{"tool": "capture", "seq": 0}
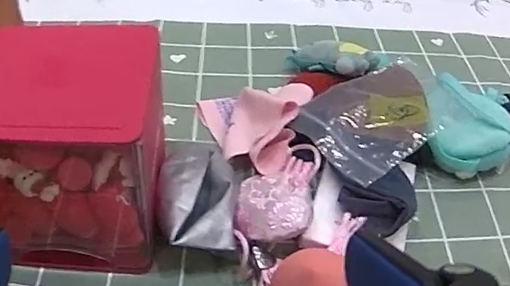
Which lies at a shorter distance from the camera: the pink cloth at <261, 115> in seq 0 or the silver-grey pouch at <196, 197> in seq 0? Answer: The silver-grey pouch
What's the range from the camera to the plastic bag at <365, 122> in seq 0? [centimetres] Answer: 40.2 centimeters
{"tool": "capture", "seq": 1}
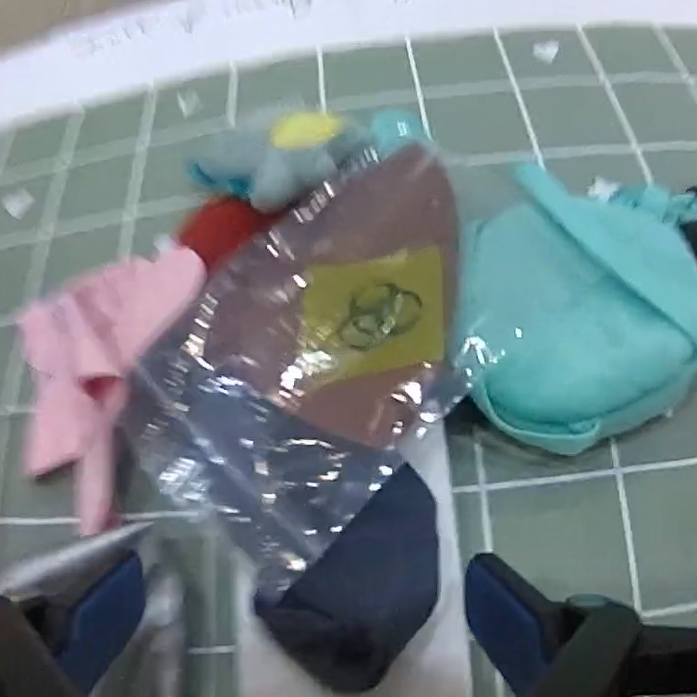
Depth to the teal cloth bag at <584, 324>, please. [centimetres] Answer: 21.0 centimeters
